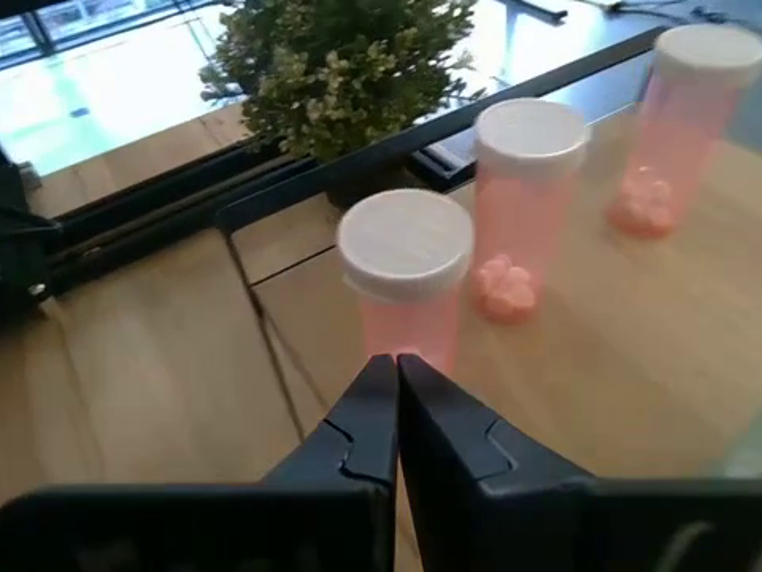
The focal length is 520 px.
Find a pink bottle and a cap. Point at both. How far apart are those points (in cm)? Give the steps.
Pink bottle: at (404, 237), depth ≈ 10.4 cm
Cap: at (715, 53), depth ≈ 13.6 cm
Offset in the image plane ≈ 10.1 cm
Depth offset = 13.6 - 10.4 = 3.2 cm
Total distance = √(offset in the image plane² + depth offset²) = √(10.1² + 3.2²) = 10.6 cm
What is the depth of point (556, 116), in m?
0.123
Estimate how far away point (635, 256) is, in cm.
17.1
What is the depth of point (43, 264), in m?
0.383
